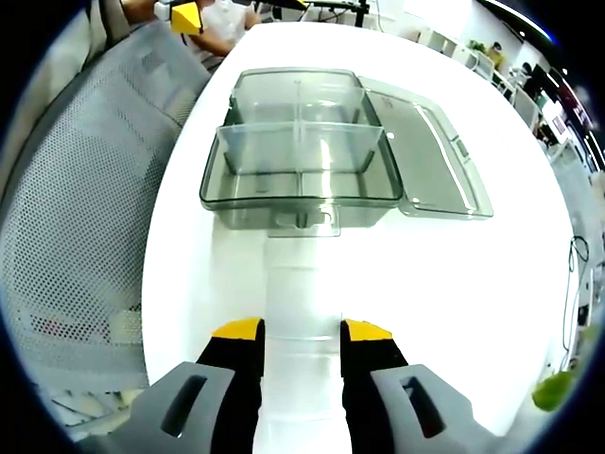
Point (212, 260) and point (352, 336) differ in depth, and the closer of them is point (352, 336).
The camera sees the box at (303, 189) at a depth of 15.5 centimetres.
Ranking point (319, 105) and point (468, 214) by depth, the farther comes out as point (319, 105).
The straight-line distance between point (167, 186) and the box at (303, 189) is 13.0 centimetres.
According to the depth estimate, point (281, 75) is 15.8 centimetres from the camera.
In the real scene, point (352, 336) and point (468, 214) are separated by 13.2 centimetres, point to point.
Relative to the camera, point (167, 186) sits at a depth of 15.6 centimetres.
